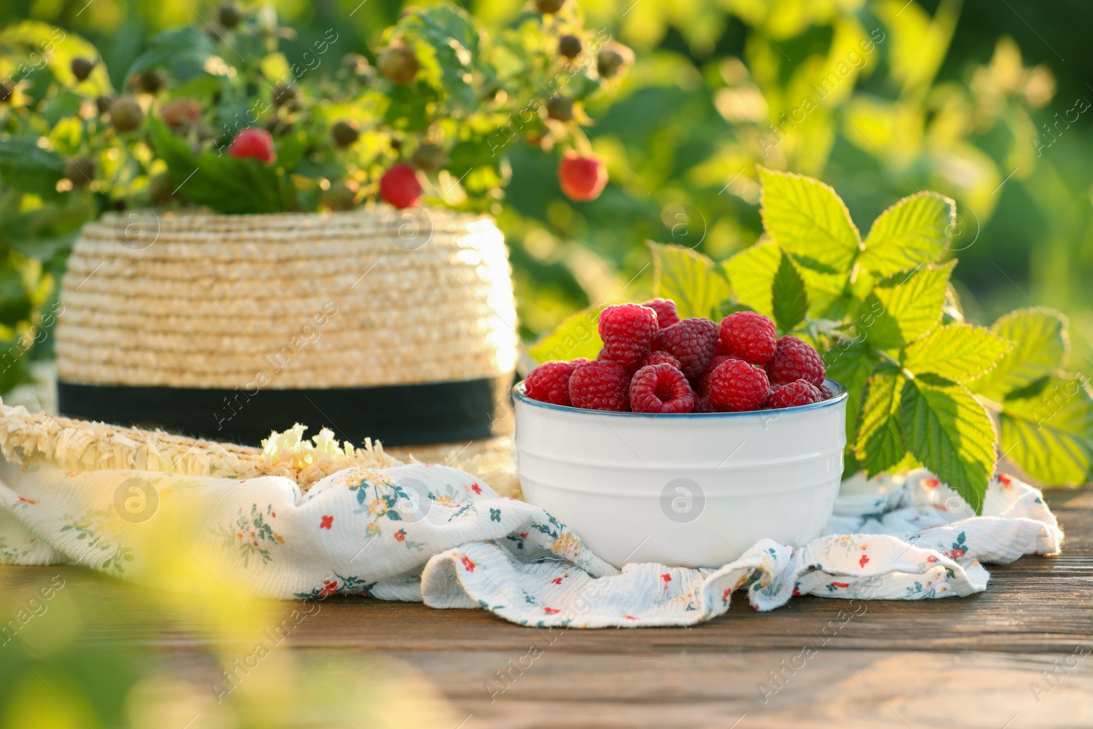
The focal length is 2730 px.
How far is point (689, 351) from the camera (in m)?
1.039
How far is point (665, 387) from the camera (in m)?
1.014
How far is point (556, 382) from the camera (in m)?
1.047
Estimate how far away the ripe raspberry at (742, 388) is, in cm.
101.1
